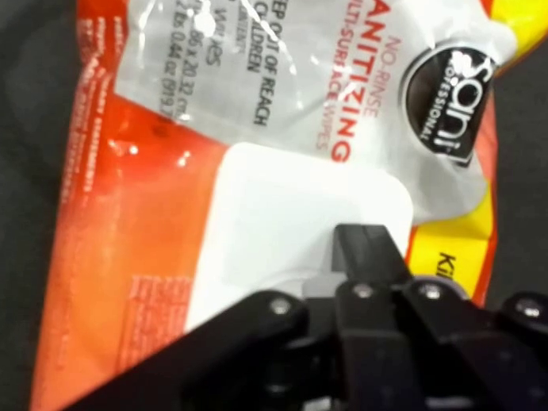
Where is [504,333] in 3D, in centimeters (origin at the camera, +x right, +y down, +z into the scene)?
(4.1, 2.3, 10.6)

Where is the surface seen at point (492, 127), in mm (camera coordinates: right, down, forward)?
(63, -23, 169)

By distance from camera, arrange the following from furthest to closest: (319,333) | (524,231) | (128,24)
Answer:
1. (524,231)
2. (128,24)
3. (319,333)

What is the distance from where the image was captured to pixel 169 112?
0.155 m

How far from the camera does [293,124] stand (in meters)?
0.157

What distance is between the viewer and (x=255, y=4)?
15.5 cm

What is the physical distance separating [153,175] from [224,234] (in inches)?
0.98

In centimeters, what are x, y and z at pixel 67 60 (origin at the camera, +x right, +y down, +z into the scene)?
(-6.6, -4.6, 18.4)

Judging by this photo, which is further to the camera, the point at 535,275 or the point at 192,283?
the point at 535,275

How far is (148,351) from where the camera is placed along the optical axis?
0.160 meters

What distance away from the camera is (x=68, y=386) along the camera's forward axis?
16.4 centimetres

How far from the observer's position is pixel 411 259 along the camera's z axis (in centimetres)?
16.9

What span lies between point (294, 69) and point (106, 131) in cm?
5.3

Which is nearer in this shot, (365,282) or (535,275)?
(365,282)

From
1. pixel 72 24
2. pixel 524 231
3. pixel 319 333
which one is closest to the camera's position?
pixel 319 333

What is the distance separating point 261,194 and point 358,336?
0.209ft

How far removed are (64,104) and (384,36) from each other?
10.2cm

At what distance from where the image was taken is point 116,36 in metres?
0.154

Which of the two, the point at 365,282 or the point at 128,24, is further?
the point at 128,24

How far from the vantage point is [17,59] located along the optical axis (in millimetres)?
181

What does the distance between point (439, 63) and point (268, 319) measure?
3.36 inches

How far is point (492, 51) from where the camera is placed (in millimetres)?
157

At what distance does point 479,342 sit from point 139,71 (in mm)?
106
